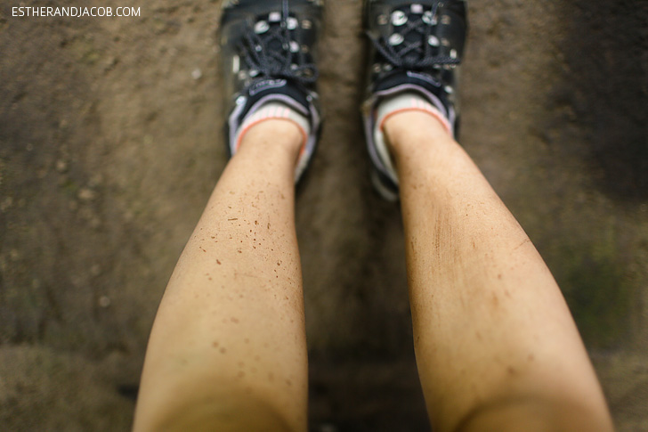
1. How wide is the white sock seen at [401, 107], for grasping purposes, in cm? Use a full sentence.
The width of the white sock seen at [401, 107] is 7.8 centimeters.
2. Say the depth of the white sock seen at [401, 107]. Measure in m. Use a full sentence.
The distance between the lens and the white sock seen at [401, 107] is 0.420 meters.
